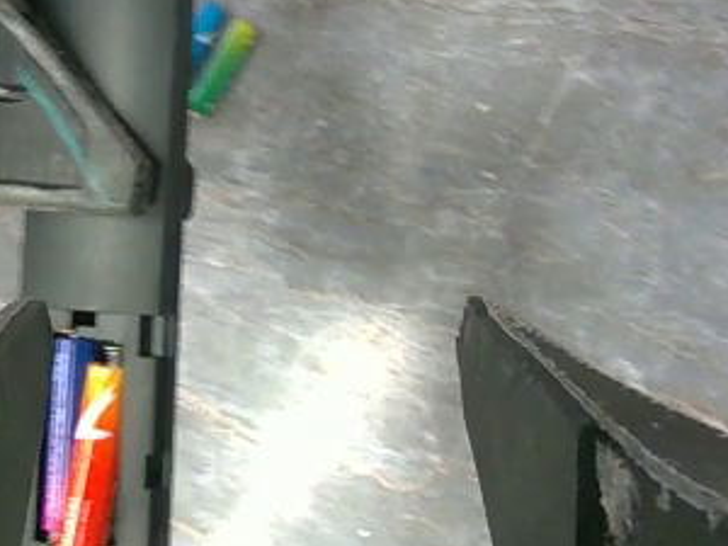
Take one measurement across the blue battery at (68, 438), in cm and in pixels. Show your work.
True size ≈ 3.9 cm
Edges: (61, 521), (78, 338)
Size in the image = √((78 − 61)² + (521 − 338)²) = 184 px
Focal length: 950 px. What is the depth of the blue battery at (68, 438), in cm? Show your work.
Distance = focal length × true size / size in the image = 950 × 3.9 / 184 = 20.1 cm
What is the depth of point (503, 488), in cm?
12.4
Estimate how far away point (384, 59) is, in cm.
37.4
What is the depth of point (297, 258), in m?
0.375
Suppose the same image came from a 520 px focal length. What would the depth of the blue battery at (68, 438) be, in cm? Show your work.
Distance = focal length × true size / size in the image = 520 × 3.9 / 184 = 11.0 cm
